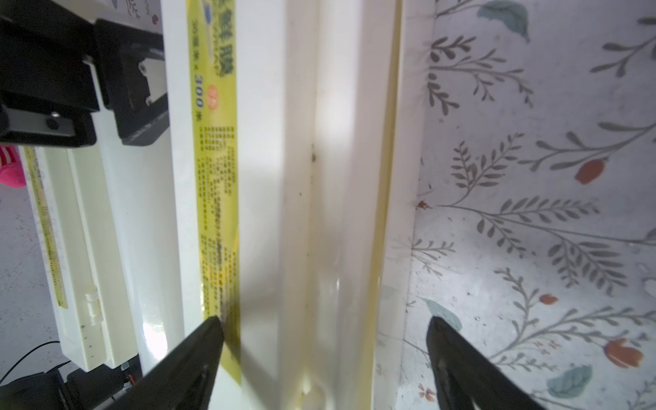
Measured against the claw, the yellow-green label seen at (x=210, y=16) lies left.
